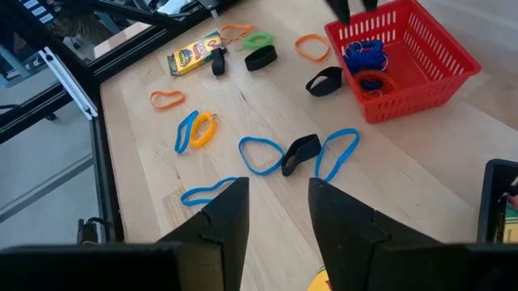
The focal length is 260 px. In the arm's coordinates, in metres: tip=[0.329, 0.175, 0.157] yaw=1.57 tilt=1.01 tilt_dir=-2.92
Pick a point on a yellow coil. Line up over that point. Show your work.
Yellow coil: pixel (205, 128)
Going straight down, the gripper lands at: (330, 265)
Error right in the image ≈ -0.152 m
Error up in the image ≈ 0.196 m
Image right, in the arm's axes = (cos(yaw), sin(yaw)) = (cos(1.57), sin(1.57)) = (0.001, 1.000)
Image up, in the arm's axes = (-sin(yaw), cos(yaw)) = (-1.000, 0.001)
Move = error right * image right + error up * image up = -0.152 * (0.001, 1.000) + 0.196 * (-1.000, 0.001) = (-0.196, -0.152) m
Goal = tip + move = (0.329, 0.175) + (-0.196, -0.152) = (0.133, 0.023) m
Length of the move = sqrt((-0.196)^2 + (-0.152)^2) = 0.248 m
Lined up already (within 0.02 m)? 0.248 >= 0.02, so no
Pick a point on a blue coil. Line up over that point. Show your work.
Blue coil: pixel (362, 55)
Going straight down, the gripper lands at: (330, 265)
Error right in the image ≈ 0.080 m
Error up in the image ≈ 0.240 m
Image right, in the arm's axes = (cos(yaw), sin(yaw)) = (cos(1.57), sin(1.57)) = (0.001, 1.000)
Image up, in the arm's axes = (-sin(yaw), cos(yaw)) = (-1.000, 0.001)
Move = error right * image right + error up * image up = 0.080 * (0.001, 1.000) + 0.240 * (-1.000, 0.001) = (-0.240, 0.080) m
Goal = tip + move = (0.329, 0.175) + (-0.240, 0.080) = (0.089, 0.255) m
Length of the move = sqrt((-0.240)^2 + 0.080^2) = 0.253 m
Lined up already (within 0.02 m)? 0.253 >= 0.02, so no
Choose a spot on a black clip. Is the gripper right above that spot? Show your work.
Black clip: pixel (301, 152)
Going straight down, the gripper lands at: (330, 265)
Error right in the image ≈ -0.013 m
Error up in the image ≈ 0.119 m
Image right, in the arm's axes = (cos(yaw), sin(yaw)) = (cos(1.57), sin(1.57)) = (0.001, 1.000)
Image up, in the arm's axes = (-sin(yaw), cos(yaw)) = (-1.000, 0.001)
Move = error right * image right + error up * image up = -0.013 * (0.001, 1.000) + 0.119 * (-1.000, 0.001) = (-0.119, -0.013) m
Goal = tip + move = (0.329, 0.175) + (-0.119, -0.013) = (0.210, 0.162) m
Length of the move = sqrt((-0.119)^2 + (-0.013)^2) = 0.120 m
Lined up (within 0.02 m)? 0.120 >= 0.02, so no
